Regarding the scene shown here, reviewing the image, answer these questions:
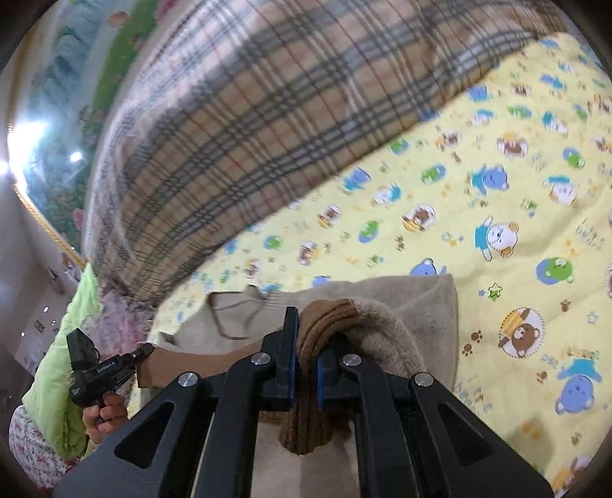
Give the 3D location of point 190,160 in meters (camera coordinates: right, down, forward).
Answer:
(-0.171, -0.141, 0.309)

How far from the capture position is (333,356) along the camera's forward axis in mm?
86

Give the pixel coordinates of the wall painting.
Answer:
(57, 126)

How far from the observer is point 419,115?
22.6 cm

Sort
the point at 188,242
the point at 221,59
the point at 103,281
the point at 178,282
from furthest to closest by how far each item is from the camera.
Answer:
the point at 103,281
the point at 178,282
the point at 188,242
the point at 221,59

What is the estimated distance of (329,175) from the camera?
30.8 cm

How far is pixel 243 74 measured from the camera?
218mm

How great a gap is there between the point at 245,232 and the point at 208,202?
0.084 m

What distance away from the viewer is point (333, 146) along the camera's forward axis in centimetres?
28.1

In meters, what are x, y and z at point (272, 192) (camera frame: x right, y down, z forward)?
(-0.047, -0.092, 0.347)

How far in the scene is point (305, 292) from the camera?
24.2cm

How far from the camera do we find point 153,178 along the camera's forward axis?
328 mm

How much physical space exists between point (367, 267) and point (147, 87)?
0.434 m

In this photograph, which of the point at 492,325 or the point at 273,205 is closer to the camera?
the point at 492,325

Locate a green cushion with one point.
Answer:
[61,367]

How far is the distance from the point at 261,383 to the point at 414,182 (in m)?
0.216

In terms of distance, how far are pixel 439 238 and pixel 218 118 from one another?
0.952 feet

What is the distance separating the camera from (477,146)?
158 mm

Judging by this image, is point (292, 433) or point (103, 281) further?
point (103, 281)
